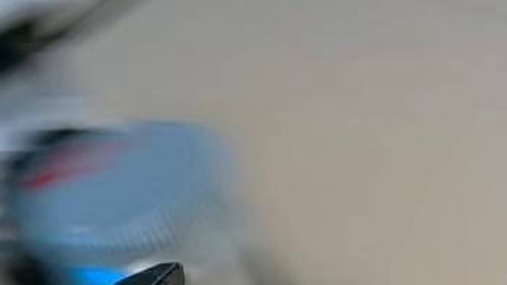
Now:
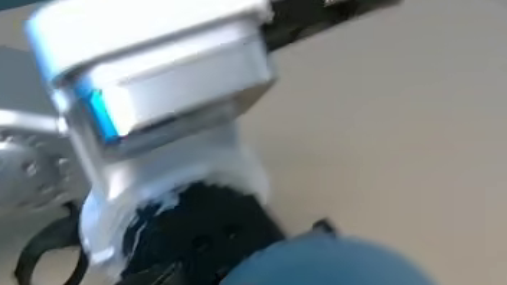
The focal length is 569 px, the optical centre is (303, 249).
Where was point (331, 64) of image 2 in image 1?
[202, 48]
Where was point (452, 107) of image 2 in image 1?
[319, 65]
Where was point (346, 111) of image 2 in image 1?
[221, 88]
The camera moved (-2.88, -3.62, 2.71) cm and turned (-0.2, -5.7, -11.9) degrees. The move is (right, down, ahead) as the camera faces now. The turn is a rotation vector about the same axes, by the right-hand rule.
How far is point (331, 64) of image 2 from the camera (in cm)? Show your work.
In image 1: (202, 48)
Lens distortion: small
Corrected for the turn = (202, 48) rotated by (0.2, 5.7, 11.9) degrees = (302, 37)
Disparity in x = 302 - 331 = -29 px
Pixels from centre = 302 - 303 = -1 px
Depth = (focal length * move right - pixels from centre * move ahead) / disparity = (569 * (-2.88) - (-1) * 2.71) / (-29) = (-1638.72 - (-2.71)) / (-29) = -1636.01 / (-29) = 56.4 cm
